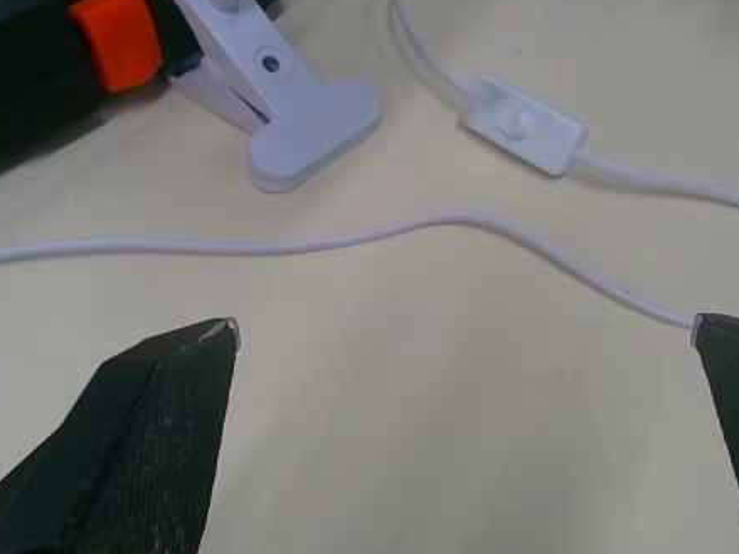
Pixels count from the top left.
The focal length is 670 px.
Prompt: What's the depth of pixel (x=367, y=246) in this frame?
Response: approx. 266 millimeters

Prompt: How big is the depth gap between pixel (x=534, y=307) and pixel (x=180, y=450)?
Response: approx. 165 millimeters

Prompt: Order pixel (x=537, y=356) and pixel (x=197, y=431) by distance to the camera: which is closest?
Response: pixel (x=197, y=431)

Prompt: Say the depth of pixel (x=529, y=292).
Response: approx. 249 millimeters

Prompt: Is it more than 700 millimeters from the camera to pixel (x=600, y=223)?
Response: no

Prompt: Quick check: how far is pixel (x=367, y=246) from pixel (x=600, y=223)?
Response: approx. 97 millimeters

